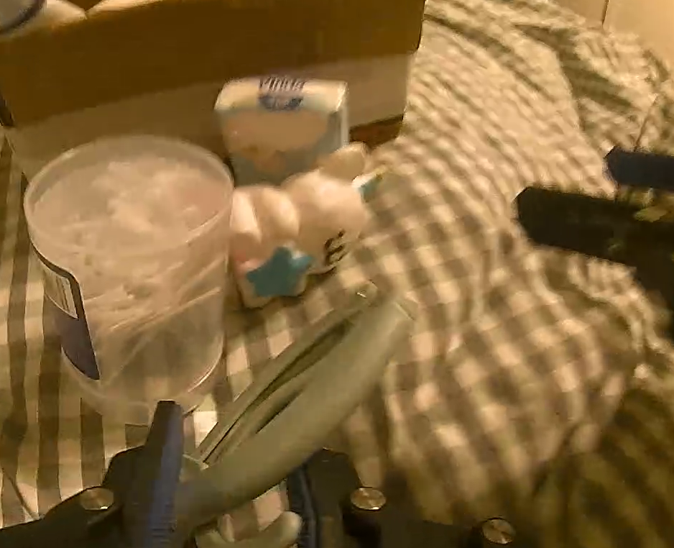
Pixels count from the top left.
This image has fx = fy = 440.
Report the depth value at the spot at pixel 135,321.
11.8 centimeters.
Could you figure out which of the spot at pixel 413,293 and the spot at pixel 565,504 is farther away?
The spot at pixel 413,293.
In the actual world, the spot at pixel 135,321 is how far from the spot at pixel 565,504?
15.1 centimeters.
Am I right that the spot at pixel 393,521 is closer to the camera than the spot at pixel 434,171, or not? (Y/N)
Y.
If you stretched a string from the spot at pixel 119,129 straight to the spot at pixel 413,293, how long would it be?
14.4 centimeters.
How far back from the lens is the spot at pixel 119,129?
17.0 centimeters.
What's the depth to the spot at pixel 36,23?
11.8 centimeters.
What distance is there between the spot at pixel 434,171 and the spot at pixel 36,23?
20.1 centimeters.
